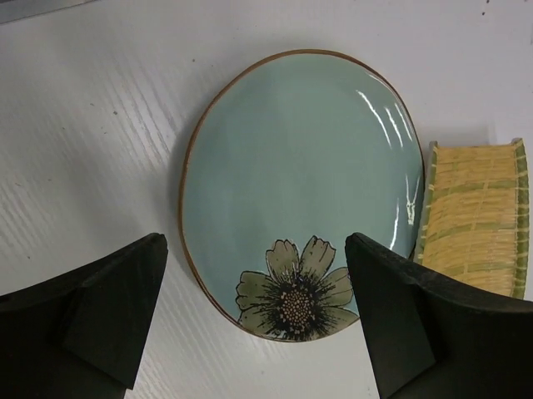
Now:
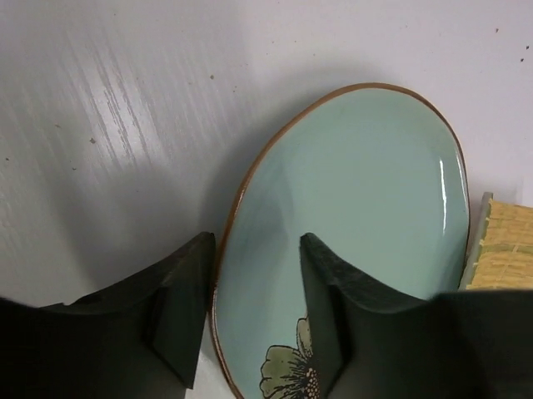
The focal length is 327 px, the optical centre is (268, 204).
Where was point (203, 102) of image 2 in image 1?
[186, 83]
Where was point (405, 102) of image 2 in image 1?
[348, 67]
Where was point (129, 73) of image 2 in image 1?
[133, 68]
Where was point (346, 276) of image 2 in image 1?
on the gripper
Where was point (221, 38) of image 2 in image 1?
[194, 36]
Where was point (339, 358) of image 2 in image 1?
on the gripper
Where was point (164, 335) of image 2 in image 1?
on the gripper
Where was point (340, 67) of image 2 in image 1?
[292, 46]
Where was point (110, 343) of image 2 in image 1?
on the gripper
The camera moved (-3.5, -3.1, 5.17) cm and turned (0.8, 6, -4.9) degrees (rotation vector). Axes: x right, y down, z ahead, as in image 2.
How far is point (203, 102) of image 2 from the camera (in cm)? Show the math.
Same point in image 1: (186, 83)
Lens distortion: small
Without the rotation = (186, 83) rotated by (-0.8, -6, 4.9) degrees = (160, 76)
Disparity in x = 160 - 203 = -43 px
Pixels from centre = 160 - 268 = -108 px
Depth = (focal length * move right - pixels from centre * move ahead) / disparity = (327 * (-3.5) - (-108) * 5.17) / (-43) = (-1144.5 - (-558.36)) / (-43) = -586.14 / (-43) = 13.6 cm
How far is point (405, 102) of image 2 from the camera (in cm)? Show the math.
Same point in image 1: (348, 67)
Lens distortion: small
Without the rotation = (348, 67) rotated by (-0.8, -6, 4.9) degrees = (323, 81)
Disparity in x = 323 - 405 = -82 px
Pixels from centre = 323 - 268 = 55 px
Depth = (focal length * move right - pixels from centre * move ahead) / disparity = (327 * (-3.5) - 55 * 5.17) / (-82) = (-1144.5 - 284.35) / (-82) = -1428.85 / (-82) = 17.4 cm
